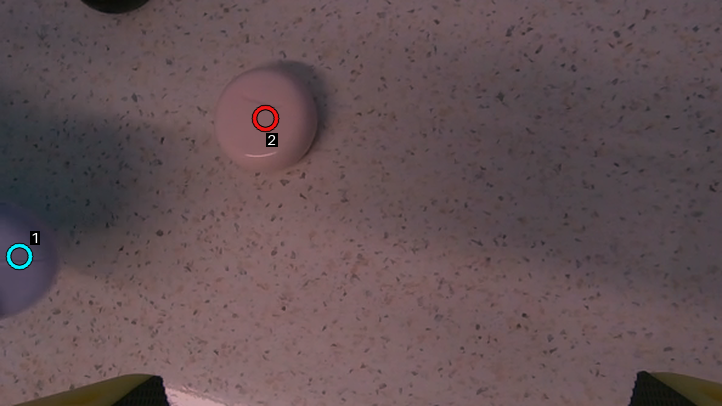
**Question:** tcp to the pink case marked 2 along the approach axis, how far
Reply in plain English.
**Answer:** About 14.7 cm along the axis.

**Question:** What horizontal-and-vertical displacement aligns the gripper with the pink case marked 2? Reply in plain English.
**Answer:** Correction is 5.9 cm left and 1.8 cm up.

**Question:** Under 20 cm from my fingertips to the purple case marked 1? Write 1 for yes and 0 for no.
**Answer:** 1

